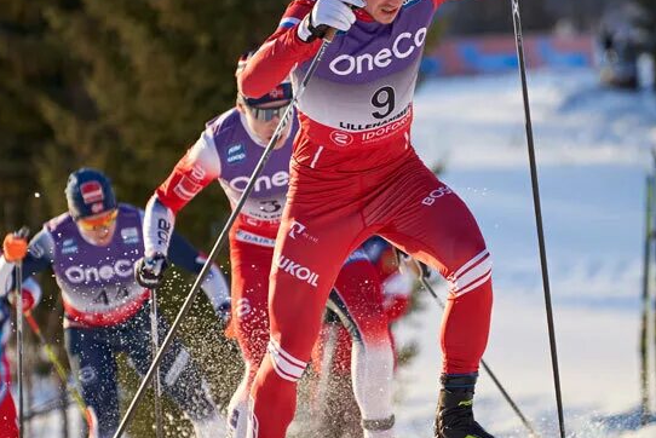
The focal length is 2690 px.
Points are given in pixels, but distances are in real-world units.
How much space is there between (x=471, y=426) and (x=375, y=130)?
1.31 metres

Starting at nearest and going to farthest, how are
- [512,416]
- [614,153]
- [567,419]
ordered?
[567,419] < [512,416] < [614,153]

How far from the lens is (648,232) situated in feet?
85.4

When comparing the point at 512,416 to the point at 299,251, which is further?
the point at 512,416

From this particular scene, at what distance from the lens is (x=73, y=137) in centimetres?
3179

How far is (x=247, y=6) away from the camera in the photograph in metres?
29.6

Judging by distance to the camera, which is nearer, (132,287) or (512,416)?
(132,287)

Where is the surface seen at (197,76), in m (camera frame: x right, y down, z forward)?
(-1.40, -1.53, 28.97)

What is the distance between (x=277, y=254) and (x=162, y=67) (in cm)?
1826

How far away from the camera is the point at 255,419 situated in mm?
11512

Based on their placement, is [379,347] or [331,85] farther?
[379,347]

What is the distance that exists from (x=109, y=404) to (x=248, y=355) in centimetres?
301

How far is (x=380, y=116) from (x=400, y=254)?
364 cm

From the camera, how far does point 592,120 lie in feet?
250

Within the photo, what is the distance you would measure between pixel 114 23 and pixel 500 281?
1812 centimetres

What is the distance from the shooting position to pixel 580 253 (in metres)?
51.0

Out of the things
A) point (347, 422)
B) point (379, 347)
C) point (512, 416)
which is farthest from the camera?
point (512, 416)

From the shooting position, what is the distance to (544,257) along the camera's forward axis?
12040mm

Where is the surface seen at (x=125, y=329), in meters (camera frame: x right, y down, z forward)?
(-1.32, 0.72, 17.57)

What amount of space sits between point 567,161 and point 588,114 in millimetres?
10209

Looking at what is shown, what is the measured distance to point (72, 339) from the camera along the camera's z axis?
690 inches

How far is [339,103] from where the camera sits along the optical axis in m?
11.2

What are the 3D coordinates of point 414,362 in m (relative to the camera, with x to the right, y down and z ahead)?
(1.32, 2.19, 41.20)
